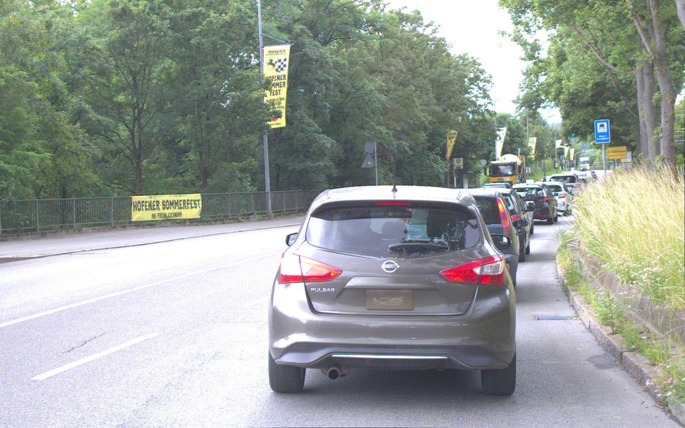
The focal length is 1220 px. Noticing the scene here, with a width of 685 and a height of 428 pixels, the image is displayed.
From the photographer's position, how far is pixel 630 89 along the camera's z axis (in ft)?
163

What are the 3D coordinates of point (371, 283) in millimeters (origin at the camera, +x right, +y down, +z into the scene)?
(209, 489, 8186)

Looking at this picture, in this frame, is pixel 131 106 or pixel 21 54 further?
pixel 131 106

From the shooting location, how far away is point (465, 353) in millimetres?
8128

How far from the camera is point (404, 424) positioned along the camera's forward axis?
7953mm

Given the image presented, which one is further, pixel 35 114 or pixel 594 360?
pixel 35 114

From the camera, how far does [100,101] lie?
48.4 meters

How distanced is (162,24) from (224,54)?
121 inches

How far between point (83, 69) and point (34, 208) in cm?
1062

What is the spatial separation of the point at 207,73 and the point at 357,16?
22792 millimetres

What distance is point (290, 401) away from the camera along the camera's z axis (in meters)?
8.71

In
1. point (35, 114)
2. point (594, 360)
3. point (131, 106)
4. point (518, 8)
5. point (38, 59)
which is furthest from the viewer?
point (131, 106)

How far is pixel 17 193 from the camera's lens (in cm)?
3692

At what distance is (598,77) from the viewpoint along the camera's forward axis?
5075cm

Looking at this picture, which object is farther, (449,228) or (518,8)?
(518,8)

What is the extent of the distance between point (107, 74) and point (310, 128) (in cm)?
1422

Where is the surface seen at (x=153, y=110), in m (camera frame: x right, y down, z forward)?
(-7.63, -4.02, 49.98)

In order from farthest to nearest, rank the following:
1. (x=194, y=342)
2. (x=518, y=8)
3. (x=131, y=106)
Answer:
1. (x=131, y=106)
2. (x=518, y=8)
3. (x=194, y=342)

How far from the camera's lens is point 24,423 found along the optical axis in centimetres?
787

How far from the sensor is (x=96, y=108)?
44975 millimetres

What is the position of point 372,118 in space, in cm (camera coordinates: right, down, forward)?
(172, -479, 6493)

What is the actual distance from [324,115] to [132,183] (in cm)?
1803

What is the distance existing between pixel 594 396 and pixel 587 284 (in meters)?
7.90
